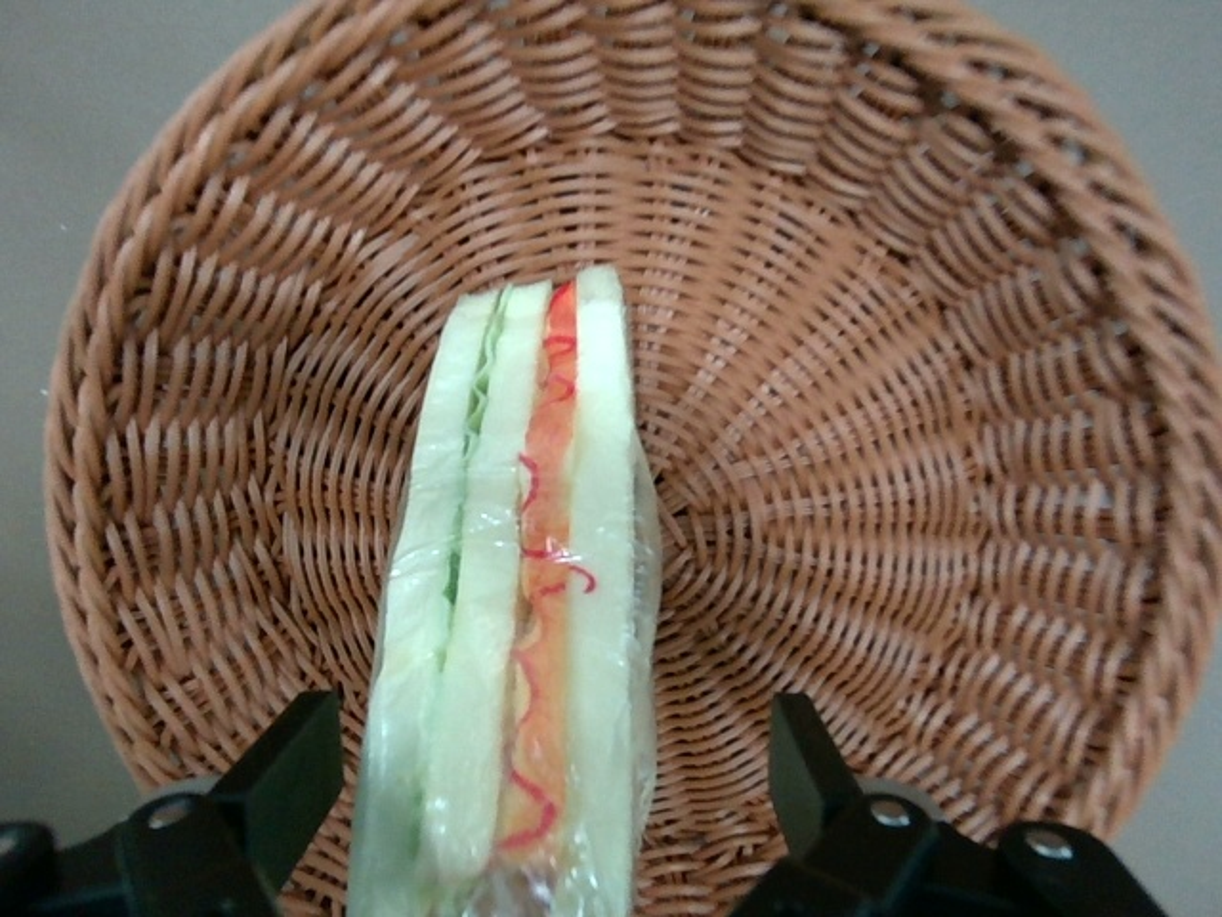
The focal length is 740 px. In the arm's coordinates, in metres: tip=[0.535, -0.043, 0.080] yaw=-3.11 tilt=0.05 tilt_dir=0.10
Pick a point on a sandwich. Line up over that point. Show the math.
Sandwich: at (516, 612)
Going straight down, the gripper lands at: (561, 705)
Offset right in the picture ≈ -0.006 m
Offset up in the picture ≈ 0.028 m
Picture right, in the arm's axes = (cos(yaw), sin(yaw)) = (cos(-3.11), sin(-3.11)) = (-1.000, -0.032)
Picture up, in the arm's axes = (-sin(yaw), cos(yaw)) = (0.032, -1.000)
Move = offset right × picture right + offset up × picture up = -0.006 × (-1.000, -0.032) + 0.028 × (0.032, -1.000) = (0.007, -0.028) m
New position = tip + move = (0.535, -0.043) + (0.007, -0.028) = (0.542, -0.071) m
Length of the move = √(0.007² + (-0.028)²) = 0.029 m
Lined up before the move (within 0.02 m)? 0.029 ≥ 0.02, so no
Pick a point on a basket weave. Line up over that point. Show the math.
Basket weave: at (898, 478)
Going straight down, the gripper lands at: (561, 705)
Offset right in the picture ≈ 0.091 m
Offset up in the picture ≈ 0.039 m
Picture right, in the arm's axes = (cos(yaw), sin(yaw)) = (cos(-3.11), sin(-3.11)) = (-1.000, -0.032)
Picture up, in the arm's axes = (-sin(yaw), cos(yaw)) = (0.032, -1.000)
Move = offset right × picture right + offset up × picture up = 0.091 × (-1.000, -0.032) + 0.039 × (0.032, -1.000) = (-0.090, -0.042) m
New position = tip + move = (0.535, -0.043) + (-0.090, -0.042) = (0.445, -0.085) m
Length of the move = √((-0.090)² + (-0.042)²) = 0.099 m
Lined up before the move (within 0.02 m)? 0.099 ≥ 0.02, so no
